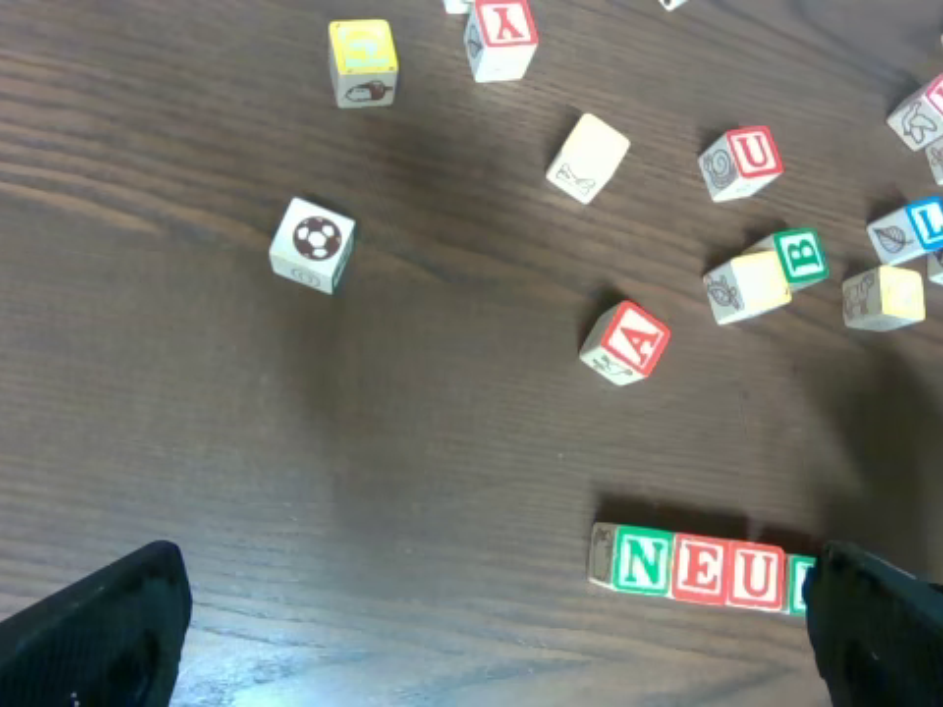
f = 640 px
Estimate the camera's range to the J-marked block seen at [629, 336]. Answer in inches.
approx. 12.5 in
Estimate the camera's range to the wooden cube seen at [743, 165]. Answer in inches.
approx. 14.0 in
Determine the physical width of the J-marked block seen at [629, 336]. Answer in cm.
approx. 3.5 cm
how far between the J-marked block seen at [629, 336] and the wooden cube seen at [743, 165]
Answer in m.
approx. 0.127 m
